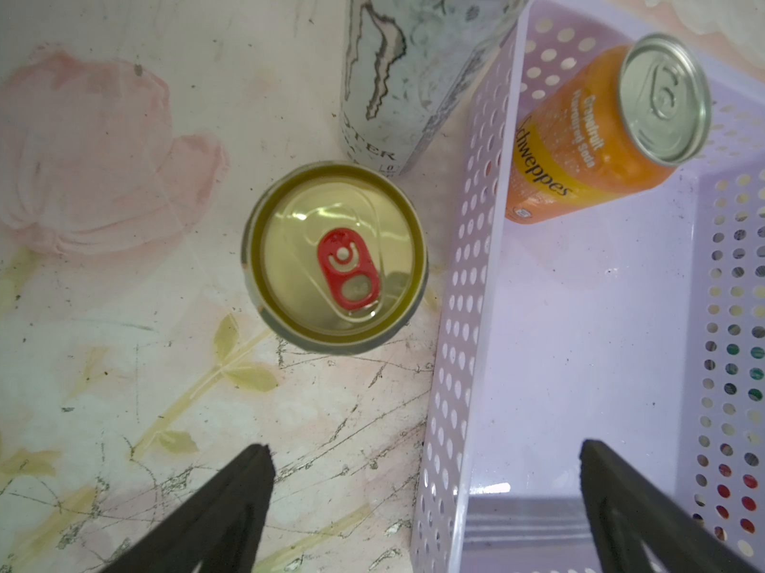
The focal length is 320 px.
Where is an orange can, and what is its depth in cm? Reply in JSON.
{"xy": [611, 134], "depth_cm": 13.9}
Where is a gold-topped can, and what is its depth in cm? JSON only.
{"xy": [333, 257], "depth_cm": 10.1}
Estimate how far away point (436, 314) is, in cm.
23.0
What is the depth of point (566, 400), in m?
0.255
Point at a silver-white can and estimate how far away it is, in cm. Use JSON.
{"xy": [420, 46], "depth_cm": 10.0}
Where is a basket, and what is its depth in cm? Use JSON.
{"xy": [630, 319], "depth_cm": 27.6}
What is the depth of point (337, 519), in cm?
20.6
